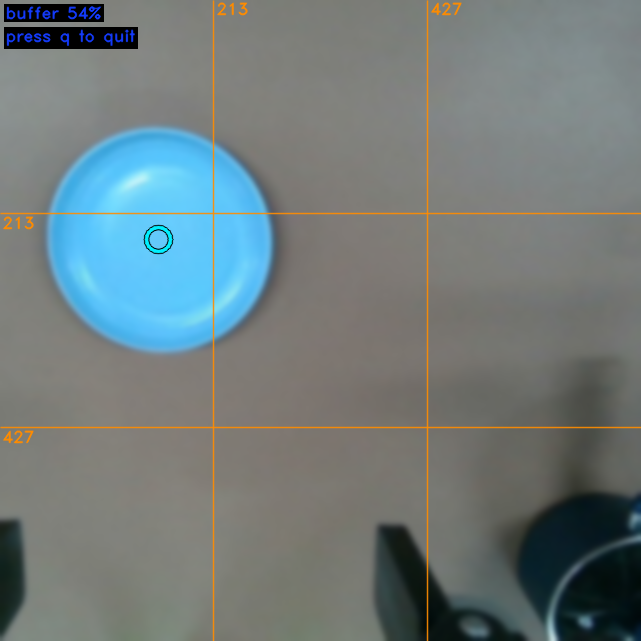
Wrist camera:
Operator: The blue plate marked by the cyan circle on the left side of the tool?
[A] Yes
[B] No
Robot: A
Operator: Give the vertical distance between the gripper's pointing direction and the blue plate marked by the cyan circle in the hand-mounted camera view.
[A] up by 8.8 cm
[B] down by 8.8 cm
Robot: A
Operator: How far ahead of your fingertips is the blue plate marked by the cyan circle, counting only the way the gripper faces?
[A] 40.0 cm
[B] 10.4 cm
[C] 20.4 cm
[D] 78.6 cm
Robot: A
